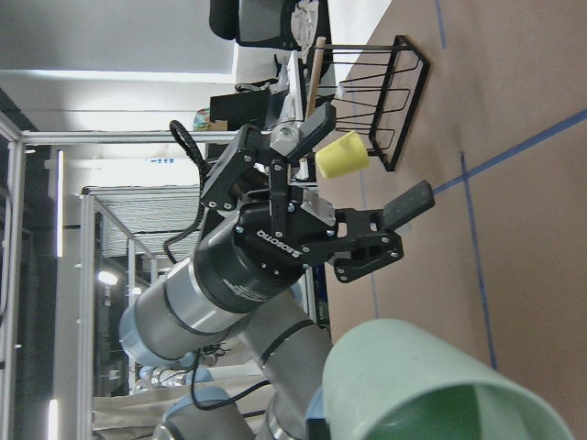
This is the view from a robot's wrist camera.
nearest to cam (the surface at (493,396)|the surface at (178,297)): The surface at (493,396).
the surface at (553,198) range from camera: 46.7 centimetres.
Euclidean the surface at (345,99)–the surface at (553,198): 73.1 centimetres.
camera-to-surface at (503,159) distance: 54.3 centimetres.
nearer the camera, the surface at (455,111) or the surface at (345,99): The surface at (455,111).
